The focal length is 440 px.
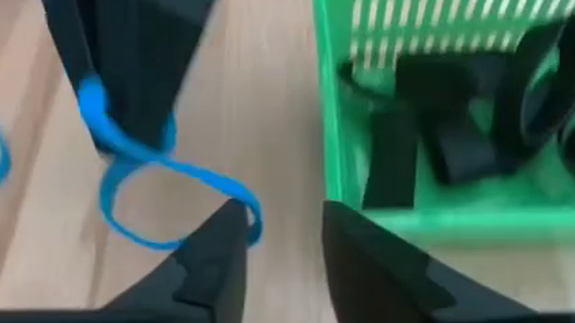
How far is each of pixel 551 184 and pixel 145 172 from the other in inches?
7.06

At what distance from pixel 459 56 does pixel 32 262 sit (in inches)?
8.18

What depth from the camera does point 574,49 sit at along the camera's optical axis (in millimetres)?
182

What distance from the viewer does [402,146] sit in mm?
186

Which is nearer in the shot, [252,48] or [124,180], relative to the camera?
[124,180]

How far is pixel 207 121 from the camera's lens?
221 millimetres

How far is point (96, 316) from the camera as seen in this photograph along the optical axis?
34 mm

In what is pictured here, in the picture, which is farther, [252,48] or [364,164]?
[252,48]

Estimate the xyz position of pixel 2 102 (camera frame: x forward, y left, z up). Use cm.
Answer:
(23.2, 16.1, 3.3)

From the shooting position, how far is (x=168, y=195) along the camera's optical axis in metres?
0.203

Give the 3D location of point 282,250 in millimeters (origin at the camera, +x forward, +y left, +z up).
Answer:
(189, 2, -37)

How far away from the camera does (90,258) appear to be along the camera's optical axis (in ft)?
0.622

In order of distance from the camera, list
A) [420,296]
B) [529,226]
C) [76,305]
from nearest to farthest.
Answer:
[420,296], [529,226], [76,305]

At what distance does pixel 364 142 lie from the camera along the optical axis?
0.206 m

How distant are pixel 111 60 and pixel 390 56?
0.153m

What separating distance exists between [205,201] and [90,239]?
0.054 m

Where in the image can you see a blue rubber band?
[165,196]

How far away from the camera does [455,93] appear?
187 millimetres
